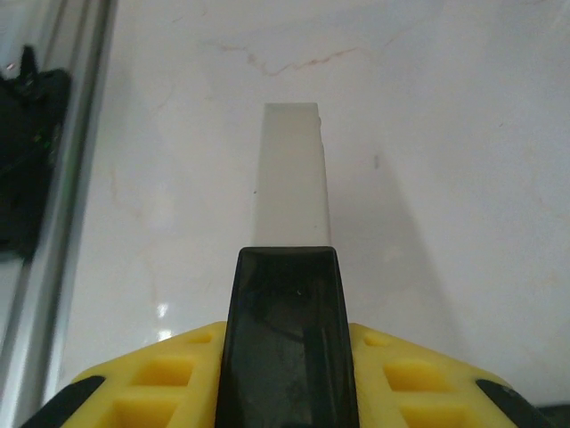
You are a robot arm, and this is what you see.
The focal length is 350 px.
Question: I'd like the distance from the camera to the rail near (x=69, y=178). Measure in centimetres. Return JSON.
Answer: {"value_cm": 27.1}

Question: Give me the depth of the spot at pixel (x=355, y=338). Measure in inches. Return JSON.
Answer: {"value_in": 3.1}

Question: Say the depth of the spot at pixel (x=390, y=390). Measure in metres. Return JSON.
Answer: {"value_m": 0.060}

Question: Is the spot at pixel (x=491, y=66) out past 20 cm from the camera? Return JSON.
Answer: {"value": true}

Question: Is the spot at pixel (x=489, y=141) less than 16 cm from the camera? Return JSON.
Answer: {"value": false}

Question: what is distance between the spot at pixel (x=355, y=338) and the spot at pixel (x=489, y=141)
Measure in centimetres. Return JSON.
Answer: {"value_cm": 22.1}

